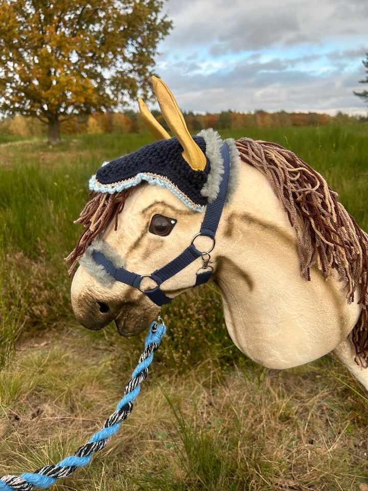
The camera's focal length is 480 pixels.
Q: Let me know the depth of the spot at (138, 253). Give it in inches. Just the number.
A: 26.1
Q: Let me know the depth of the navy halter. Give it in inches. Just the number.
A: 26.1
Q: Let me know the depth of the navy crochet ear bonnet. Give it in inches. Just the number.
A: 25.0
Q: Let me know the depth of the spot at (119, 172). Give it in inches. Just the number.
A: 25.7
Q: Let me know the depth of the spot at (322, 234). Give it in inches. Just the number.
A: 25.7
